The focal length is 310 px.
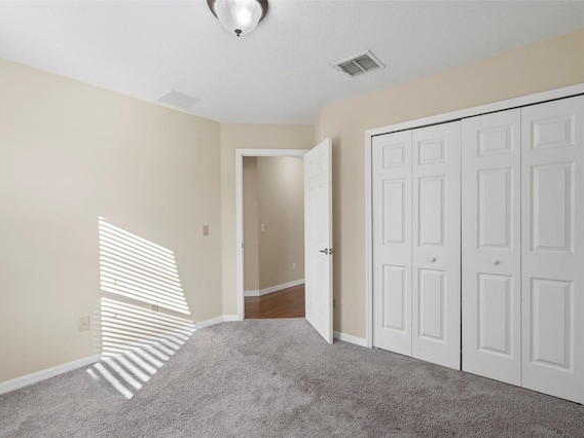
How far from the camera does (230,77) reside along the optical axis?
259cm

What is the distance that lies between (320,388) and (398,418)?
0.59 metres

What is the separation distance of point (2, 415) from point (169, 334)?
1.41 meters

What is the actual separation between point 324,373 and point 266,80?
8.24 ft

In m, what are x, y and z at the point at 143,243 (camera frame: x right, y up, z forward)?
(-1.51, -0.25, 3.11)

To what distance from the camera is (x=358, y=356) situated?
2802mm

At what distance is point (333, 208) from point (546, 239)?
1792mm

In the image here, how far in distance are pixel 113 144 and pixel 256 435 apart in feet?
8.84

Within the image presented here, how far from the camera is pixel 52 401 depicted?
2.17 metres

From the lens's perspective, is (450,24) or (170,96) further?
(170,96)

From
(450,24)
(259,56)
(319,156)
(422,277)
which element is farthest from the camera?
(319,156)

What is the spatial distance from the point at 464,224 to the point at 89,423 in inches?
117

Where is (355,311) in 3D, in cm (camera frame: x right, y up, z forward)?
(65, -94, 311)

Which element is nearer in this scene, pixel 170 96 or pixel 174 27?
pixel 174 27

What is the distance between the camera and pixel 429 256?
2638mm

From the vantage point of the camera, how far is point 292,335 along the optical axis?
330 cm

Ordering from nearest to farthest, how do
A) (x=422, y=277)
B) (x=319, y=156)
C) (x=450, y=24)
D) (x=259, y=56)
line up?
(x=450, y=24) → (x=259, y=56) → (x=422, y=277) → (x=319, y=156)

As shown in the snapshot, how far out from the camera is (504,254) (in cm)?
229

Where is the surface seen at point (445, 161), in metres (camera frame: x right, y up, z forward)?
(1.28, 0.47, 2.54)

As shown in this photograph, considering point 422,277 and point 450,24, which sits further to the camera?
point 422,277

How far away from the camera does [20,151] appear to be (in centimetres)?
235

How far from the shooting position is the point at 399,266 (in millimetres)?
2811

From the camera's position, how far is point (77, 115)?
2.65 metres
